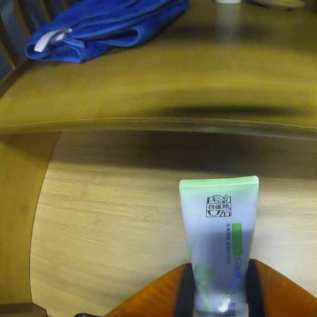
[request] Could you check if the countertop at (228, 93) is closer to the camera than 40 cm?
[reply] Yes.
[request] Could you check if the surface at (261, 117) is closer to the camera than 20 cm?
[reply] Yes.
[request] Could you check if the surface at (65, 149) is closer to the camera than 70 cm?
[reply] Yes.
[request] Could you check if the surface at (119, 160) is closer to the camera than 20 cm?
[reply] No.
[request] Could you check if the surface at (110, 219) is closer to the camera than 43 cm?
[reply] Yes.
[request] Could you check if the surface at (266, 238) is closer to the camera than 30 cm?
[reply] Yes.
